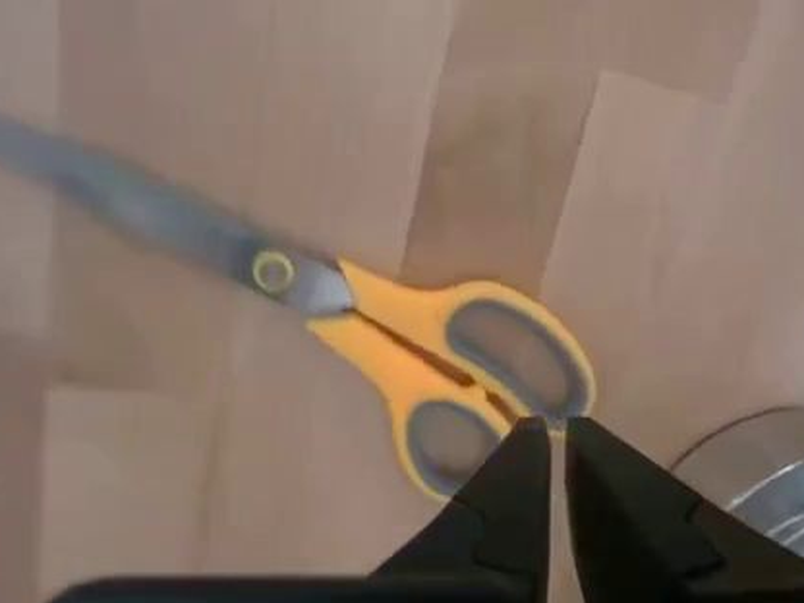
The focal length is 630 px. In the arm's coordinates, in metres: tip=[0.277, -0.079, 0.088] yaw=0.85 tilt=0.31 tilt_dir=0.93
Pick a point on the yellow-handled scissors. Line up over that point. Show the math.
Yellow-handled scissors: at (428, 360)
Spot straight below the gripper: (428, 310)
Offset right in the image ≈ 0.000 m
Offset up in the image ≈ -0.016 m
Image right, in the arm's axes = (cos(yaw), sin(yaw)) = (cos(0.85), sin(0.85)) = (0.660, 0.751)
Image up, in the arm's axes = (-sin(yaw), cos(yaw)) = (-0.751, 0.660)
Move = offset right × image right + offset up × image up = 0.000 × (0.660, 0.751) + (-0.016) × (-0.751, 0.660) = (0.012, -0.011) m
New position = tip + move = (0.277, -0.079) + (0.012, -0.011) = (0.289, -0.090) m
Length of the move = √(0.012² + (-0.011)²) = 0.016 m
Lined up before moving (within 0.02 m)? 0.016 < 0.02, so yes
